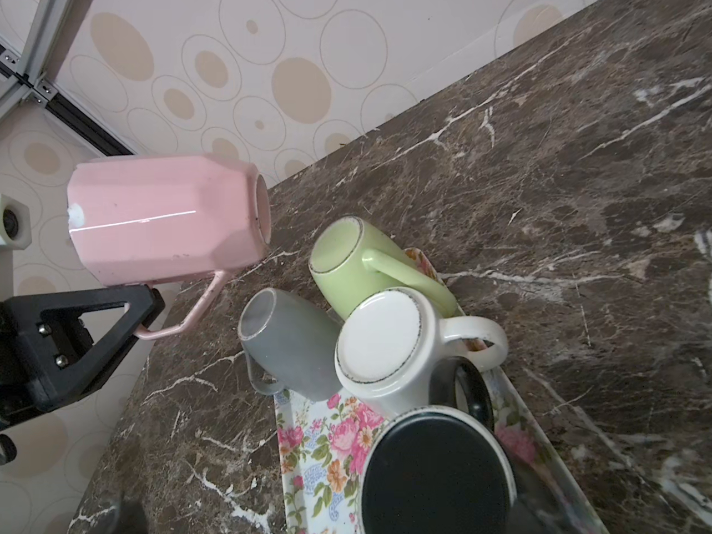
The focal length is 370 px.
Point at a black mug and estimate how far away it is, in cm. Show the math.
Pixel: (433, 494)
Endpoints: (361, 493), (515, 483)
Size in pixels = √((515 − 361)² + (493 − 483)²) = 154 px
Real size ≈ 7.5 cm
Distance = focal length × real size / size in pixels = 370 × 7.5 / 154 = 18.0 cm
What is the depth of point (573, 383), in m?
0.245
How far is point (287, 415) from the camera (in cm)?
39.4
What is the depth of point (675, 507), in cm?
18.9
